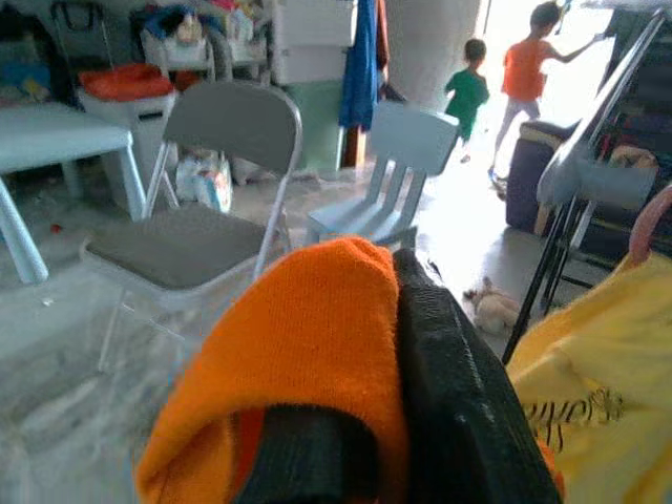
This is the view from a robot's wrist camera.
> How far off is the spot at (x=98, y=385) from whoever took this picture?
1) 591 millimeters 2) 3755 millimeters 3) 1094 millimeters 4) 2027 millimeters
3
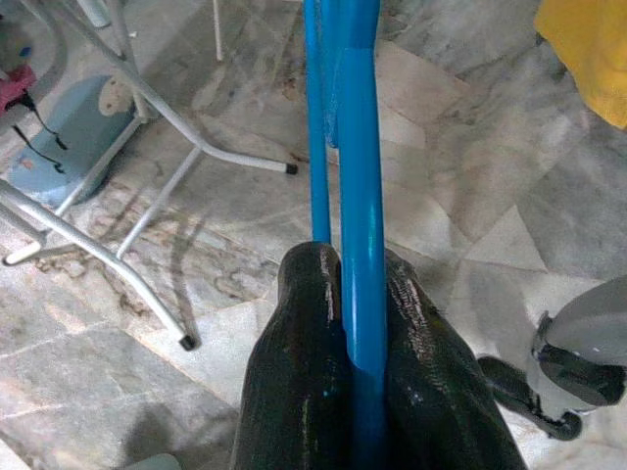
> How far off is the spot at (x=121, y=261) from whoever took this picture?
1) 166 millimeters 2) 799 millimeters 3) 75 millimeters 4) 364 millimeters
2
